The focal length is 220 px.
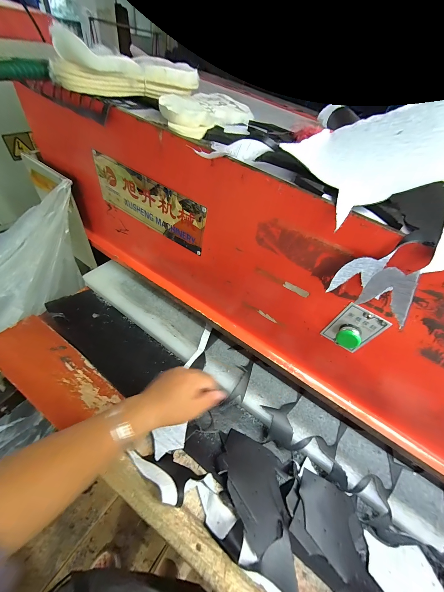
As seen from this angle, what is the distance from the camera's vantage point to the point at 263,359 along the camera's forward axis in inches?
20.12

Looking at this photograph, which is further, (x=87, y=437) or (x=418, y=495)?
(x=418, y=495)

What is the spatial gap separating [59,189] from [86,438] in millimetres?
503

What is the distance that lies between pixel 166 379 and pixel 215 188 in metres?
0.298

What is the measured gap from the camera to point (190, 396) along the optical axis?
327 millimetres

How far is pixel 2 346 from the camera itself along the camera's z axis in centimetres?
46.0

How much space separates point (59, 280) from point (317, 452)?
0.719 m

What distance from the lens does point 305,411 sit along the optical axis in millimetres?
478

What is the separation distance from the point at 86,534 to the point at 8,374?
0.918 metres

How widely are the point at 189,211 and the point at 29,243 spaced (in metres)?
0.398

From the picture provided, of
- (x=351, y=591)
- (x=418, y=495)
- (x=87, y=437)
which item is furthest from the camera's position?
(x=418, y=495)

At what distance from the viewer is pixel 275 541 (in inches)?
13.63

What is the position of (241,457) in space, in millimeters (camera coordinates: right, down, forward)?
(36, 302, 410)

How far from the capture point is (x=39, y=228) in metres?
0.503

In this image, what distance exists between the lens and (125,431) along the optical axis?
0.276 metres

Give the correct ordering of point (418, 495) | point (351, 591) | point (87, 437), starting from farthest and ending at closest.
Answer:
point (418, 495) > point (351, 591) > point (87, 437)

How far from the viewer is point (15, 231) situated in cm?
49.9

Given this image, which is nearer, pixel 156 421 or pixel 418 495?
pixel 156 421

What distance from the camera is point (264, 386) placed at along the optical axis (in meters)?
0.496

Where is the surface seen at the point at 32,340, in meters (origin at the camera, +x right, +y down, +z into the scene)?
(-0.408, 0.095, 0.472)

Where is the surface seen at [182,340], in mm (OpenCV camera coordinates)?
(-96, 107, 533)

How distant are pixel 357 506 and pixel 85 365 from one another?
601 mm

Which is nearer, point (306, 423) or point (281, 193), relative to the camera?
point (281, 193)
